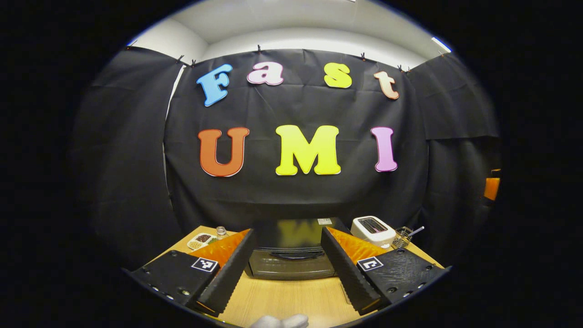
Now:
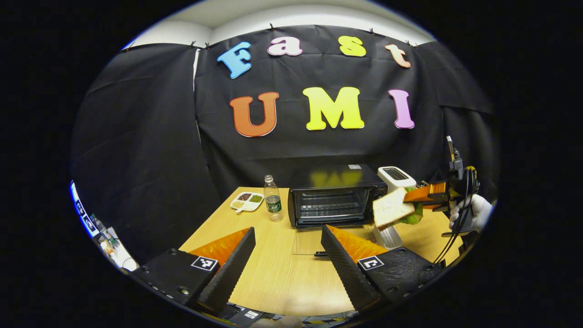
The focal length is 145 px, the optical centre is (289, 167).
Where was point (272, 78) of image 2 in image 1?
[246, 110]
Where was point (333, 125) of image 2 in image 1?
[306, 170]
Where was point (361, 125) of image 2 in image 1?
[337, 170]
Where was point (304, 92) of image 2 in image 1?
[277, 130]
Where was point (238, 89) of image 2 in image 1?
[209, 119]
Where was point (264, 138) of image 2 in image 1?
[229, 179]
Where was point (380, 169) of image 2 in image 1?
[356, 221]
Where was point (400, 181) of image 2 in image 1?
[377, 234]
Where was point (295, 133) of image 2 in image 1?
[263, 177]
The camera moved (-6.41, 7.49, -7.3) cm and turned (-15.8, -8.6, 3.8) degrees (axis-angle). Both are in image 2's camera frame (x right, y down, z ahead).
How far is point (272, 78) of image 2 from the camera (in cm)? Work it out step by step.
Same point in image 1: (246, 110)
Lens distortion: too large to triangulate
Depth ≈ 69.2 cm
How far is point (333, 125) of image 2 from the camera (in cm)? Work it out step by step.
Same point in image 1: (306, 170)
Lens distortion: too large to triangulate
Depth ≈ 76.3 cm
